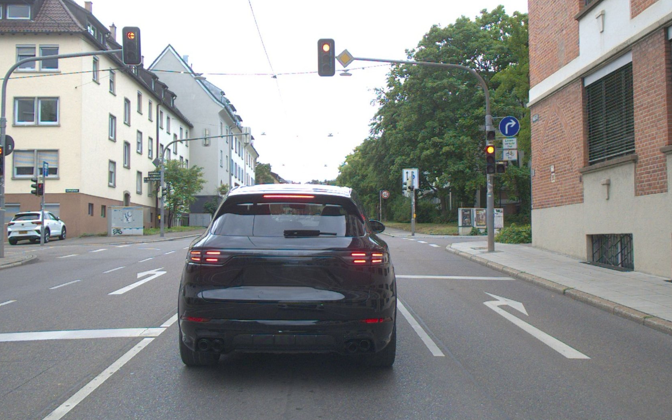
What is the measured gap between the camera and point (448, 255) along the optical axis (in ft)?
64.7

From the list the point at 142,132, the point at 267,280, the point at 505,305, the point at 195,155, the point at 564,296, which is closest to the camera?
the point at 267,280

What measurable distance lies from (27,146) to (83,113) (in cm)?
356

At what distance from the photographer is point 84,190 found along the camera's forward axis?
122 feet

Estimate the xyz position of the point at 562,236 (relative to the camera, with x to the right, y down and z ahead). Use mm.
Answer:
(6149, 690, 17613)

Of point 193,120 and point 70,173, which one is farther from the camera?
point 193,120

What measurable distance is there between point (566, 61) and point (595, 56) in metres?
1.78

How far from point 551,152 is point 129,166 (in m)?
34.8

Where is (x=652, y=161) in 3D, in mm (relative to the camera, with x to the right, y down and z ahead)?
(6282, -924, 12873)

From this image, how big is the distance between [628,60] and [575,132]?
9.43 ft

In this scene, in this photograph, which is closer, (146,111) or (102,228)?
(102,228)

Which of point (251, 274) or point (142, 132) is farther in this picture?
point (142, 132)

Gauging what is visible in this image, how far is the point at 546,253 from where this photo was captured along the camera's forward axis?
17778 millimetres

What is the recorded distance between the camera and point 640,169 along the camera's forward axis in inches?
525

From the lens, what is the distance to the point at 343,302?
536cm

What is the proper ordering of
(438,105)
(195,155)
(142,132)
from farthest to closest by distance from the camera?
1. (195,155)
2. (142,132)
3. (438,105)

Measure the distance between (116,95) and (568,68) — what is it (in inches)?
1316

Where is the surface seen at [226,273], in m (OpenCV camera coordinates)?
(-0.91, 0.51, 5.38)

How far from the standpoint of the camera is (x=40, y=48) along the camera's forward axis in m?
37.1

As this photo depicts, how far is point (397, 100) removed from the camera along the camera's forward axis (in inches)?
1862

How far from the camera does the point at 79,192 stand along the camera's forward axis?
121 ft

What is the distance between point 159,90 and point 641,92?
51.8m

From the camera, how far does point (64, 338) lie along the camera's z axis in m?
7.48
